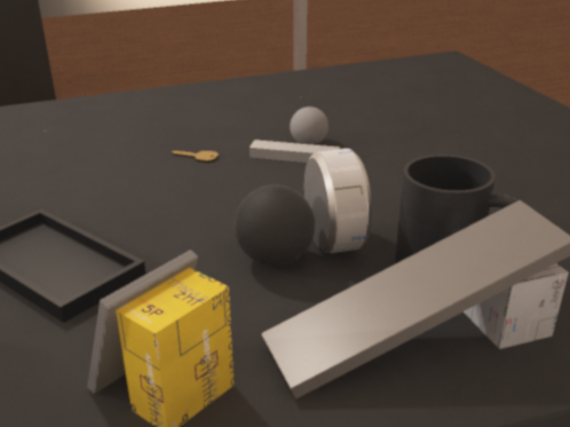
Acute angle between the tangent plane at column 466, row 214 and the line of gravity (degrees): 0
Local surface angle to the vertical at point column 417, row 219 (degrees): 0
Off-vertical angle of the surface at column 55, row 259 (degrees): 90
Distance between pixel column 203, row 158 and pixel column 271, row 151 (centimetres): 7.5
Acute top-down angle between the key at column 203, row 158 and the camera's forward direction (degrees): 71
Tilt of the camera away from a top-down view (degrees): 62
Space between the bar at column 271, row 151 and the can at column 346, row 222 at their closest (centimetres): 12.5
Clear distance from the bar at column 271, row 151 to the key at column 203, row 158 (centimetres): 3.5
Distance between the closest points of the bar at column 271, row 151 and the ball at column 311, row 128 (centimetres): 0.9
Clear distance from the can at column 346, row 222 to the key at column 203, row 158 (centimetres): 17.4
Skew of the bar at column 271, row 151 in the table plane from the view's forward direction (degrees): 76
